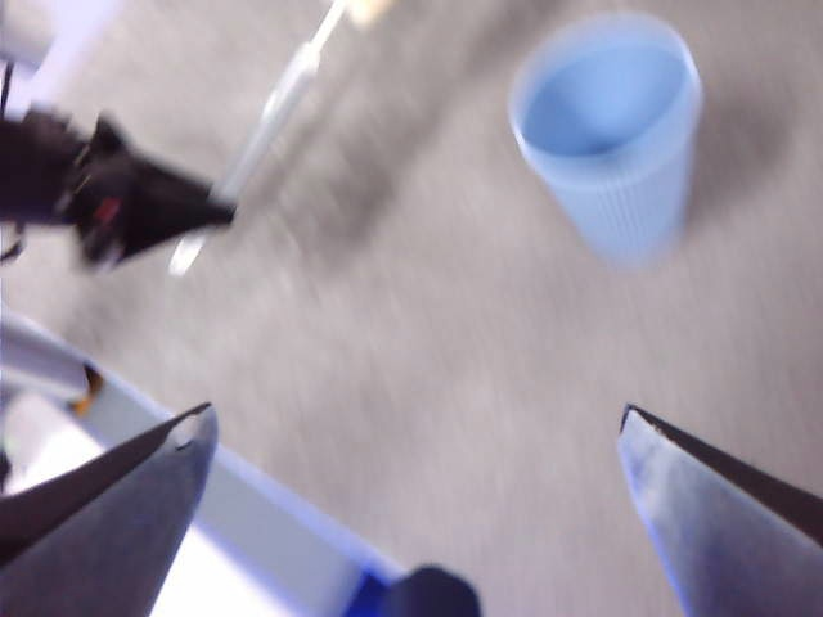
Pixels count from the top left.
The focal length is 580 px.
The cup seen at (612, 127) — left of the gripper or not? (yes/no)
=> no
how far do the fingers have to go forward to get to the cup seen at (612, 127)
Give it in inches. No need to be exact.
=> About 8in, forward only.
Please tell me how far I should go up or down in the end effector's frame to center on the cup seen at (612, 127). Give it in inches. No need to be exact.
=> Go 2in up.
